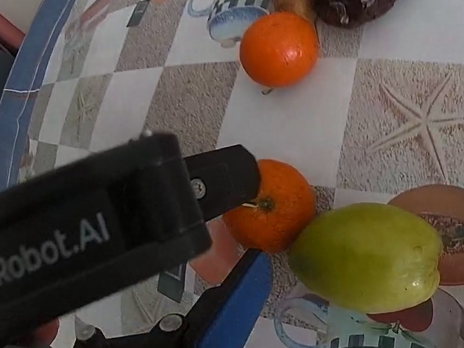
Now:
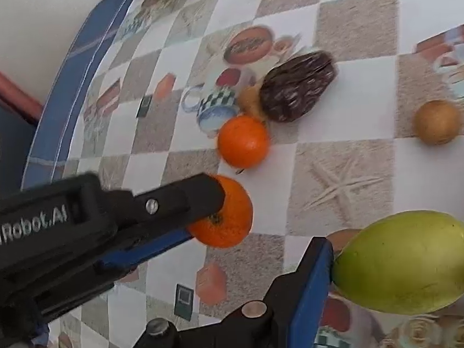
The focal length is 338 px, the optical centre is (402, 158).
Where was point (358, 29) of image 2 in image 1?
out of view
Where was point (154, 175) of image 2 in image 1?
[141, 96]
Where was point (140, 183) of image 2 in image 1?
[123, 110]
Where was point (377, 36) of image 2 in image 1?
out of view
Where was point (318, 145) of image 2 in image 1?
[391, 63]
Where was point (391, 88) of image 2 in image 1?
out of view
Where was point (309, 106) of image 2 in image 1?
[384, 10]
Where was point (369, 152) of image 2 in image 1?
out of view
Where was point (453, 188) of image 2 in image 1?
out of view
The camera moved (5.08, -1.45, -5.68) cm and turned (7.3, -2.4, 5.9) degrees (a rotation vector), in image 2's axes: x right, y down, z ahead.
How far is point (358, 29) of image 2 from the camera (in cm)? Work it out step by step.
In image 1: out of view, so can't triangulate
Estimated depth ~ 23.1 cm
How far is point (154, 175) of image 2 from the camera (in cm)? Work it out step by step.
In image 1: (141, 96)
Lens distortion: too large to triangulate
Estimated depth ~ 22.9 cm
